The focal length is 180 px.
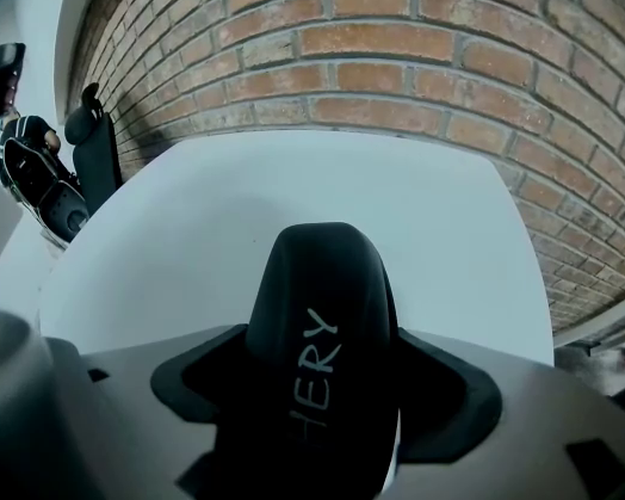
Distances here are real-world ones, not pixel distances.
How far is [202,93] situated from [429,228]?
55.0 cm

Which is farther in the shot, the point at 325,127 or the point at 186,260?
the point at 325,127

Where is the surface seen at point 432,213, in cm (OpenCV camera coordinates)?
(12.7, -3.8, 16.7)

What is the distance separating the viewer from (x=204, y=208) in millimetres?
221

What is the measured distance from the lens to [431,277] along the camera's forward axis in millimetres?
131

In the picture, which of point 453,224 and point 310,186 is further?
point 310,186

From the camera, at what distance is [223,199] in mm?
225

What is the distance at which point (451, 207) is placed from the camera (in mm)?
168

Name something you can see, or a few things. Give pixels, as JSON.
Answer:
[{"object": "case", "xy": [322, 320]}]

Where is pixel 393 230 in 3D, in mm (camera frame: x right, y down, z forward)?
(77, -18, 162)

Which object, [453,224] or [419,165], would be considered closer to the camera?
[453,224]

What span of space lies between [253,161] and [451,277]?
310mm

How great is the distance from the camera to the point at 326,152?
0.26 m

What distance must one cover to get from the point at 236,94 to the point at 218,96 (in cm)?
5.7

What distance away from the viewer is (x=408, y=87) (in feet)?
0.64

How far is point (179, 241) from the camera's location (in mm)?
193

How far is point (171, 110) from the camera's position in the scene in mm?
376

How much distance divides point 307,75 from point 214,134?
1.030ft
